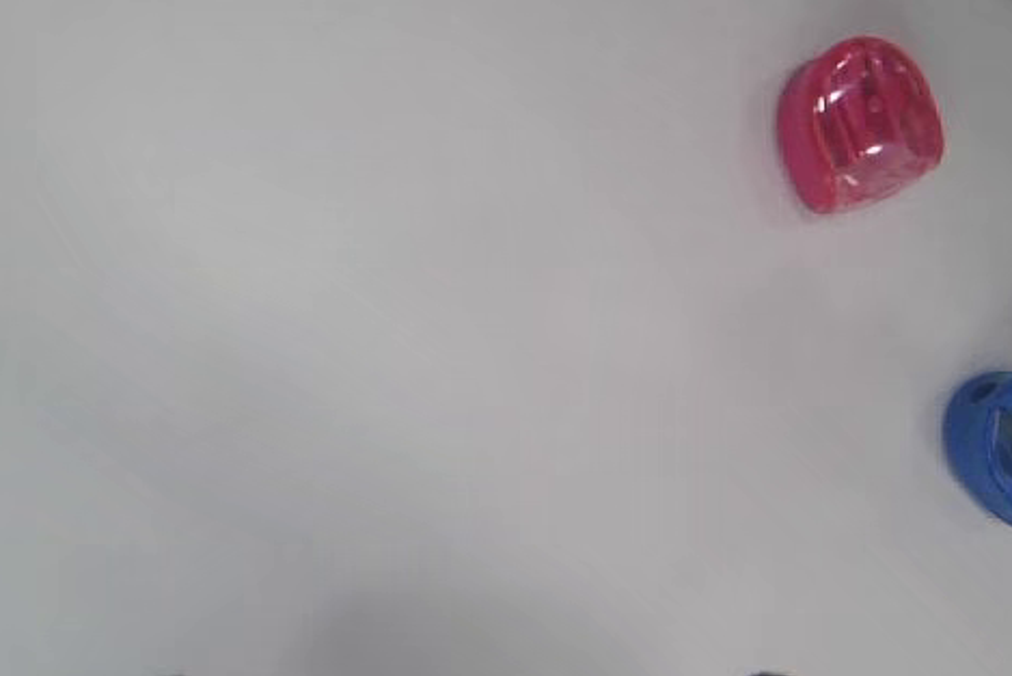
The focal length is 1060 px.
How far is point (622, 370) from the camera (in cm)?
28.7
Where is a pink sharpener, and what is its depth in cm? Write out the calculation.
Location: (862, 132)
Edges: (825, 51), (886, 194)
Apparent size = √((886 − 825)² + (194 − 51)²) = 155 px
Physical size ≈ 4.0 cm
Distance from the camera = focal length × physical size / apparent size = 1060 × 4.0 / 155 = 27.4 cm
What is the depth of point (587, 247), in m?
0.282
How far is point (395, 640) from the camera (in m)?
0.285
